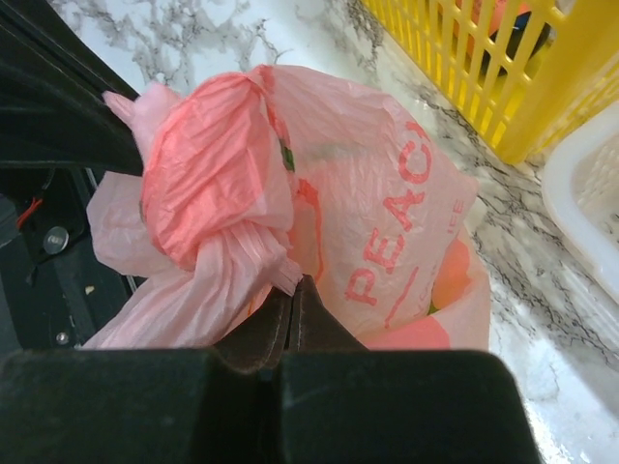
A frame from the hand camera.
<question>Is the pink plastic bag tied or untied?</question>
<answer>Tied</answer>
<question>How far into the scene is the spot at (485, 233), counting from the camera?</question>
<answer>11.8 inches</answer>
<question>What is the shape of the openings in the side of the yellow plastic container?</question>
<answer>The openings are roughly rectangular, forming a grid.</answer>
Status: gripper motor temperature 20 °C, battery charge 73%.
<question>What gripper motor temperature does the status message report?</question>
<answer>20 °C</answer>
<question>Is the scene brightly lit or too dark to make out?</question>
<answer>Brightly lit</answer>
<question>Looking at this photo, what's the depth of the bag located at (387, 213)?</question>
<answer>5.8 inches</answer>
